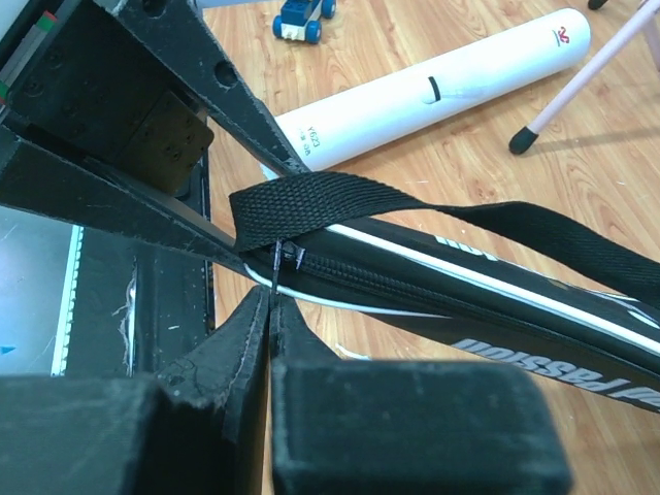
Give me the difference in range between the surface at (552, 46) and the surface at (339, 344), the first being farther. Use inches. Answer in a sentence.

In this image, the surface at (552, 46) is behind the surface at (339, 344) by roughly 5.2 in.

depth of the surface at (231, 356)
Use inches. Answer in a sentence.

The surface at (231, 356) lies at roughly 3.4 in from the camera.

How far away from the viewer does the surface at (494, 333) sit? Use inches. Answer in a sentence.

Relative to the camera, the surface at (494, 333) sits at a depth of 6.0 in.

Which of these two is further from the camera: the surface at (446, 306), the surface at (597, 144)? Answer in a sentence.

Given the surface at (446, 306) and the surface at (597, 144), the farther one from the lens is the surface at (597, 144).

How far away does the surface at (199, 443) sit from the point where this was shot? Use inches. Answer in a sentence.

Measured from the camera, the surface at (199, 443) is 2.0 in away.

